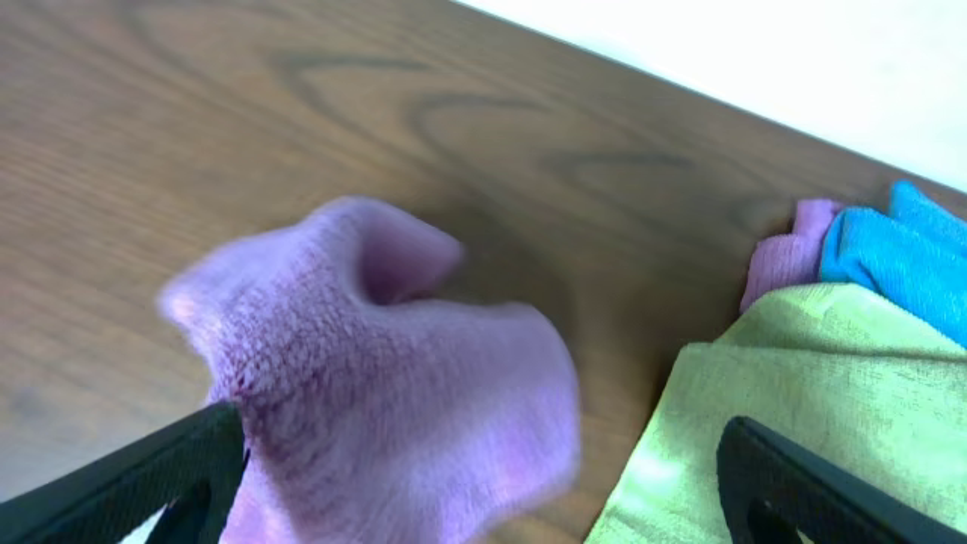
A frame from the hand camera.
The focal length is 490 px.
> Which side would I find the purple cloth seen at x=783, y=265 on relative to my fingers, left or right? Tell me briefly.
Hmm, right.
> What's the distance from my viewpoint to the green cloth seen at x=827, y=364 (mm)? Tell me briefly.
Close to 265mm.
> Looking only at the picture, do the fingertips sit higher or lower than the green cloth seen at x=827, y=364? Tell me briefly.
The fingertips are lower in the picture.
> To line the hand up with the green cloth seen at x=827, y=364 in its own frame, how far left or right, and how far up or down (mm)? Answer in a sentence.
Move the gripper 189mm to the right and 86mm down.
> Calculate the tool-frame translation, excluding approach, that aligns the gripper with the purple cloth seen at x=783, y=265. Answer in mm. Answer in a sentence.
Shift 201mm to the right and 60mm down.
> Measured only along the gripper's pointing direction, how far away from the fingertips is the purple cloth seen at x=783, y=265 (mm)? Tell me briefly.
Something like 226mm.
